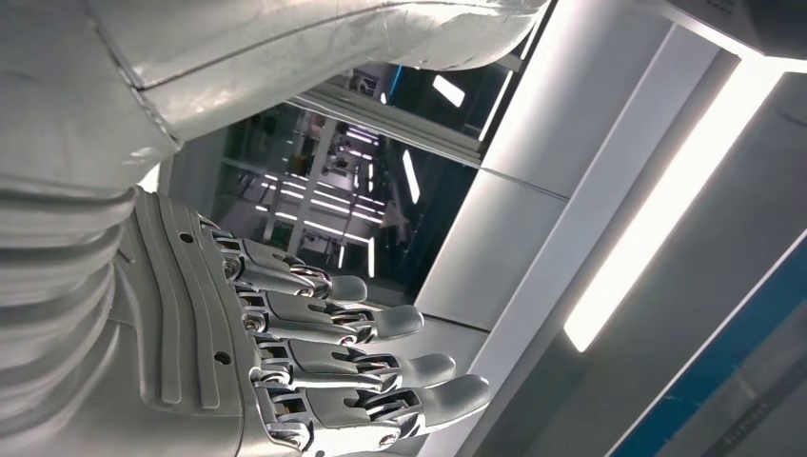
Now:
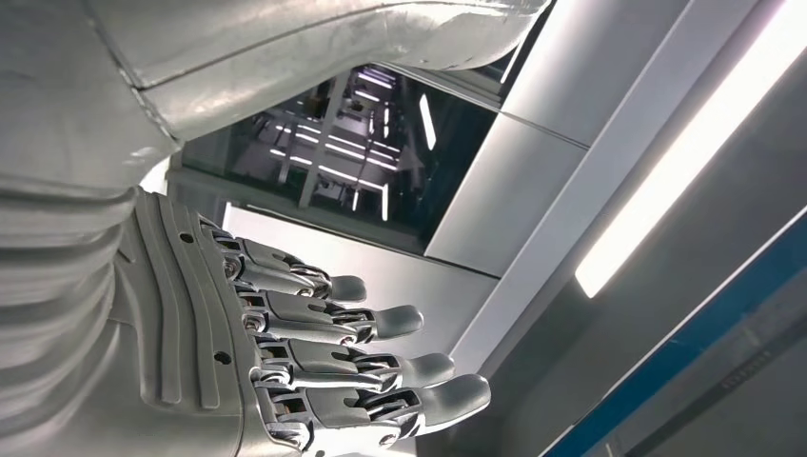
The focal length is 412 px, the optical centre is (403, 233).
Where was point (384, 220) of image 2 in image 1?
[371, 276]
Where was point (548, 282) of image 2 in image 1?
[537, 336]
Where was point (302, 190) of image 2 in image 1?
[288, 244]
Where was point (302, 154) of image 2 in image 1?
[287, 211]
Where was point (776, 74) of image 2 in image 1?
[736, 133]
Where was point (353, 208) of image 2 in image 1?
[339, 265]
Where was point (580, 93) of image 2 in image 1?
[556, 148]
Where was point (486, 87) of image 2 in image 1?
[466, 144]
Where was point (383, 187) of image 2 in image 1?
[369, 240]
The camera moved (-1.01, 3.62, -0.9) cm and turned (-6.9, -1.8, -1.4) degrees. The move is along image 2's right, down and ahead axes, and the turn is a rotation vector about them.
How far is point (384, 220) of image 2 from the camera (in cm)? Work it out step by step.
Match in image 1: (371, 276)
Lens distortion: small
With the camera's turn undone = (371, 276) rotated by (6.9, 1.8, 1.4) degrees = (384, 226)
Disparity in y = 226 - 220 = 6 px, too small to triangulate
Estimated depth: about 350.7 cm
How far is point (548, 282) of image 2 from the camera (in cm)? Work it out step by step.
Match in image 1: (537, 336)
Lens distortion: small
With the camera's turn undone = (537, 336) rotated by (6.9, 1.8, 1.4) degrees = (546, 289)
Disparity in y = 289 - 282 = 7 px, too small to triangulate
Estimated depth: about 343.6 cm
